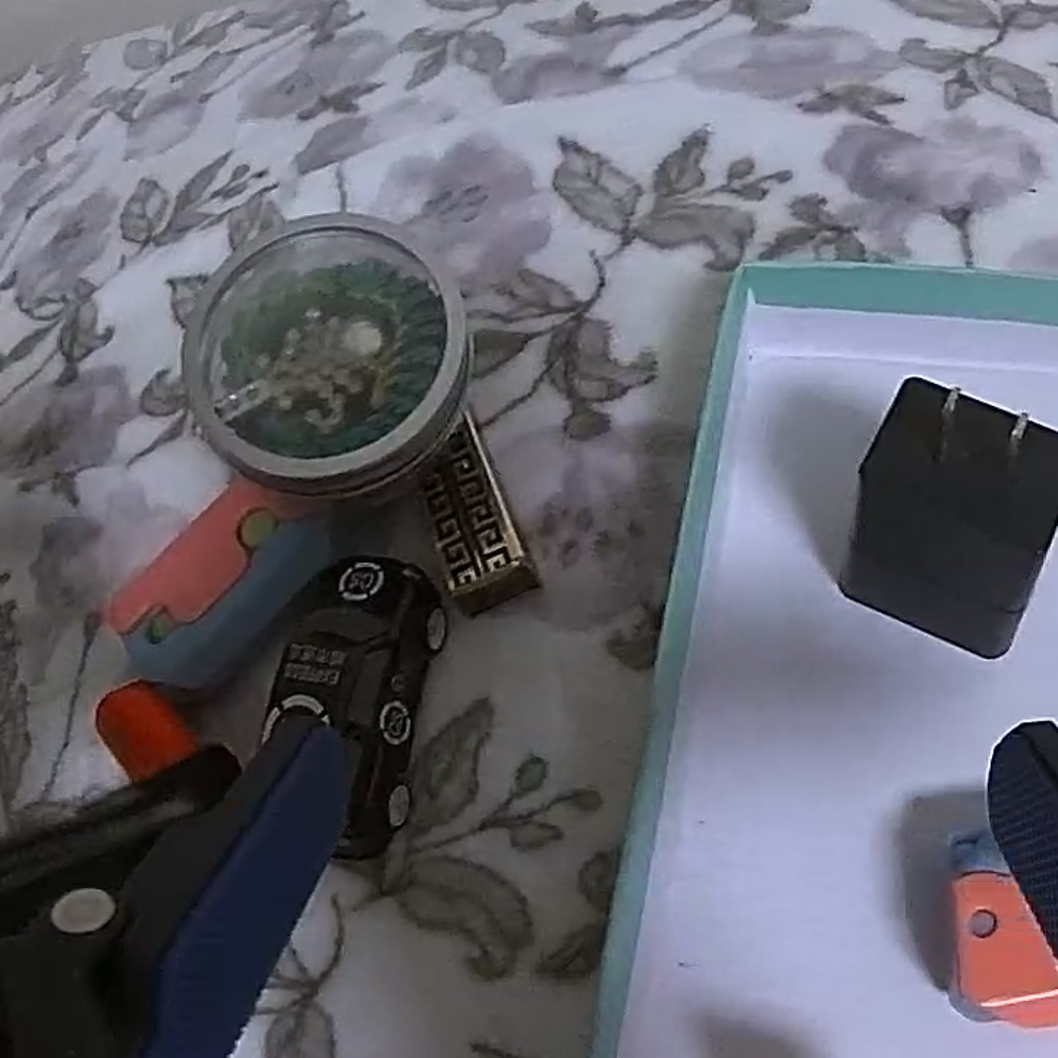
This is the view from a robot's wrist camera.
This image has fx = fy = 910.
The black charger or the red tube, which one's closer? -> The black charger.
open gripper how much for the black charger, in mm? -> 37 mm.
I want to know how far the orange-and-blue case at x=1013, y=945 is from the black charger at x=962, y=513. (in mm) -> 80 mm.
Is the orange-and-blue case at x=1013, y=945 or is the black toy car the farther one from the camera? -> The black toy car.
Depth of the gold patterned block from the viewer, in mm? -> 213 mm.
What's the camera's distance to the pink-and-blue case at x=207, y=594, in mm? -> 207 mm.
